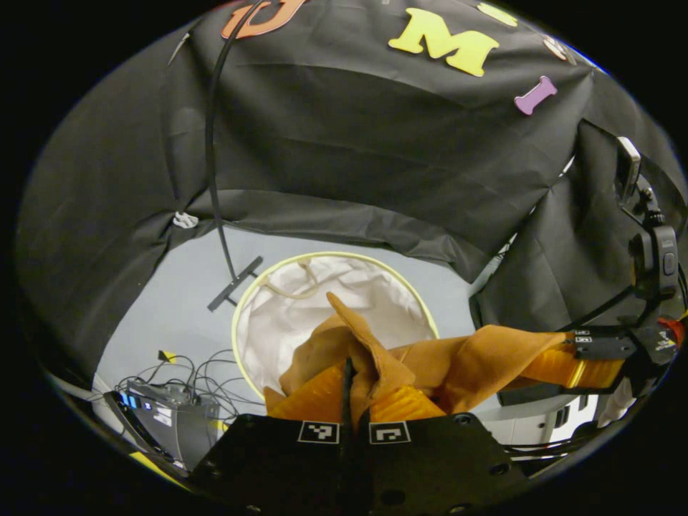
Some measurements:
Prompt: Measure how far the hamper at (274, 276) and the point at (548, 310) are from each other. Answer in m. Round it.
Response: 0.97m

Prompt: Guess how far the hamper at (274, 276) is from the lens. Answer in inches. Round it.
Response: 17in

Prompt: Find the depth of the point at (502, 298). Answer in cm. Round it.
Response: 92cm

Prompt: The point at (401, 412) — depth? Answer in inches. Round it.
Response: 3in

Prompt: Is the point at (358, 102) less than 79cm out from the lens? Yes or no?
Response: yes

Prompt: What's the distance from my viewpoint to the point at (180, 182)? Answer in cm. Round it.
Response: 69cm

